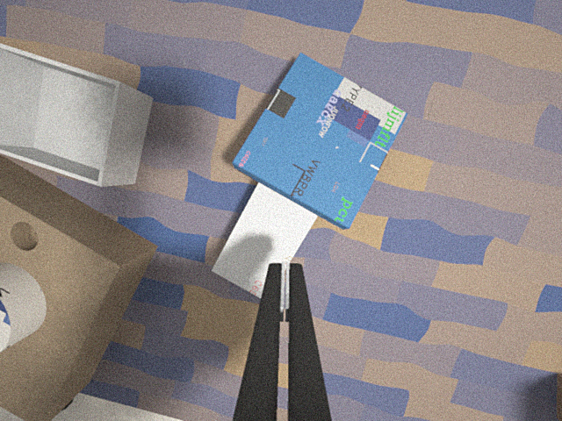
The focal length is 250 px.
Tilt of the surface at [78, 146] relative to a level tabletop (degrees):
0
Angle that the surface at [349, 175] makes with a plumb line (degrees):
71
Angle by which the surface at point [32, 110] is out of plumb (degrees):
0
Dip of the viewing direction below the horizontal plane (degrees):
80
